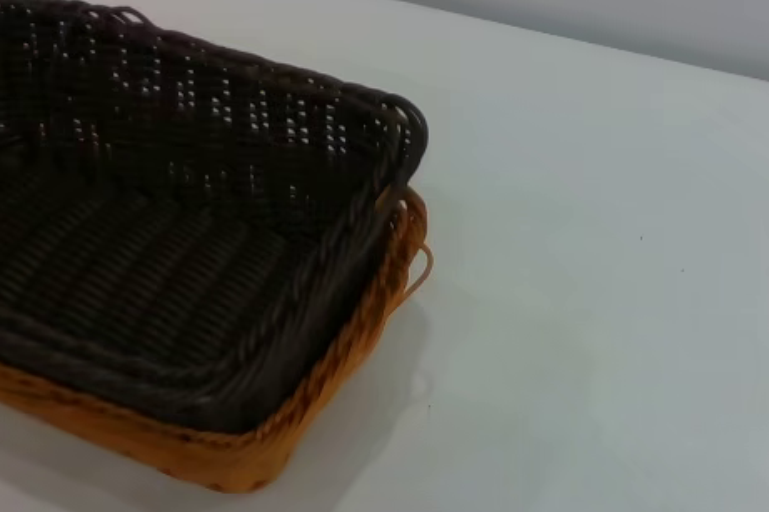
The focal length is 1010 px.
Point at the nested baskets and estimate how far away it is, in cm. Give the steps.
Pixel: (194, 269)
Endpoints: (85, 440), (214, 45)
Size in pixels = sqrt((214 - 85)^2 + (440 - 45)^2) = 416 px
Physical size ≈ 21.4 cm
Distance = focal length * physical size / size in pixels = 1010 * 21.4 / 416 = 52.0 cm
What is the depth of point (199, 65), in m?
0.533
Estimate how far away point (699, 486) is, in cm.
52.8
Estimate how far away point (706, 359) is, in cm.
57.5
